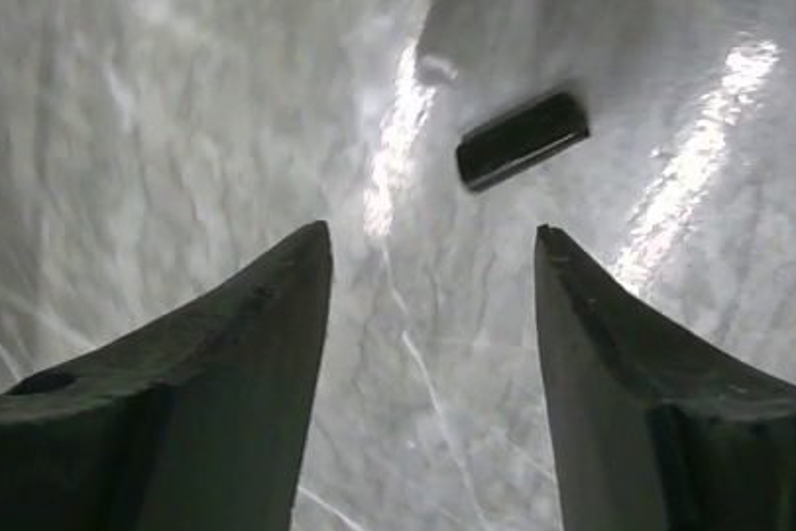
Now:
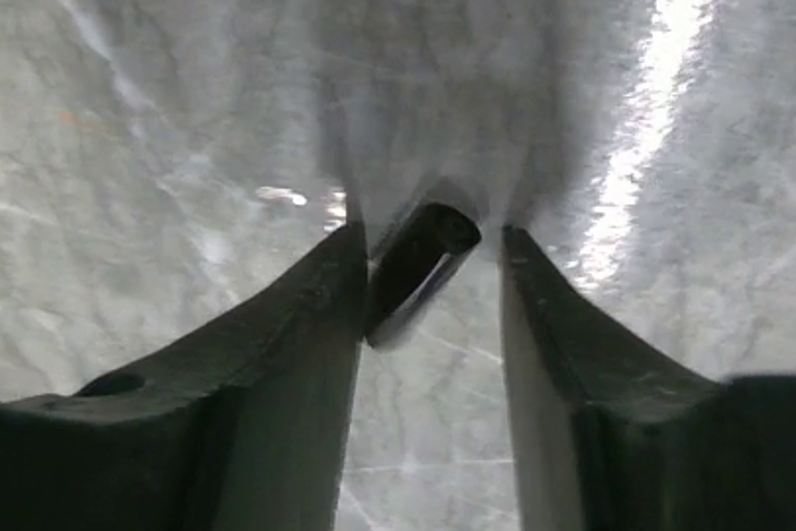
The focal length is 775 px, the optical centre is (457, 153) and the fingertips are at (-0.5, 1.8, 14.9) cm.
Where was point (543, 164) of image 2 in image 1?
[666, 72]
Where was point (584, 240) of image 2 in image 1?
[683, 150]
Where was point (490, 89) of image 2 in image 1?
out of view
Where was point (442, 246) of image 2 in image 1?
[566, 127]
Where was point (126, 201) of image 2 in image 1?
[310, 49]
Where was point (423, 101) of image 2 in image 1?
[579, 0]
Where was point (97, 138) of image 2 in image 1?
out of view
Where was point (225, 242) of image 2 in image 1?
[379, 101]
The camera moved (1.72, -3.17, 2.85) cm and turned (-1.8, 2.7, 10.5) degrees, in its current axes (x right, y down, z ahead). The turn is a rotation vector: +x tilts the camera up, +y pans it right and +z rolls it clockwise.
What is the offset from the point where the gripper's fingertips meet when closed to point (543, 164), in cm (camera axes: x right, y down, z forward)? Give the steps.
Match in image 1: (666, 72)
Lens distortion: small
Corrected for the turn = (666, 72) rotated by (1.8, -2.7, -10.5) degrees = (608, 15)
Disparity in y = 15 - 164 = -149 px
Pixels from centre = 15 - 153 = -138 px
Depth = (focal length · move down - pixels from centre · move ahead) / disparity = (775 · (-3.17) - (-138) · 2.85) / (-149) = (-2456.75 - (-393.3)) / (-149) = -2063.45 / (-149) = 13.8 cm
Right of the camera = (x - centre x) · depth / focal length = (543 - 457) · 13.8 / 775 = 1.5 cm
Down from the camera = (y - centre y) · depth / focal length = (164 - 153) · 13.8 / 775 = 0.2 cm
From the fingertips = (right, down, depth) - fingertips = (1.5, 0.2, 13.8) - (-0.5, 1.8, 14.9) = (2.0, -1.6, -1.1) cm
Is that point where the fingertips would close? no
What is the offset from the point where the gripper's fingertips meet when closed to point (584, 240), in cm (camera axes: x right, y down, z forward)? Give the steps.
Match in image 1: (683, 150)
Lens distortion: small
Corrected for the turn = (683, 150) rotated by (1.8, -2.7, -10.5) degrees = (638, 89)
Disparity in y = 89 - 240 = -151 px
Pixels from centre = 89 - 153 = -64 px
Depth = (focal length · move down - pixels from centre · move ahead) / disparity = (775 · (-3.17) - (-64) · 2.85) / (-151) = (-2456.75 - (-182.4)) / (-151) = -2274.35 / (-151) = 15.1 cm
Right of the camera = (x - centre x) · depth / focal length = (584 - 457) · 15.1 / 775 = 2.5 cm
Down from the camera = (y - centre y) · depth / focal length = (240 - 153) · 15.1 / 775 = 1.7 cm
From the fingertips = (right, down, depth) - fingertips = (2.5, 1.7, 15.1) - (-0.5, 1.8, 14.9) = (3.0, -0.1, 0.2) cm
Is that point where the fingertips would close? maybe
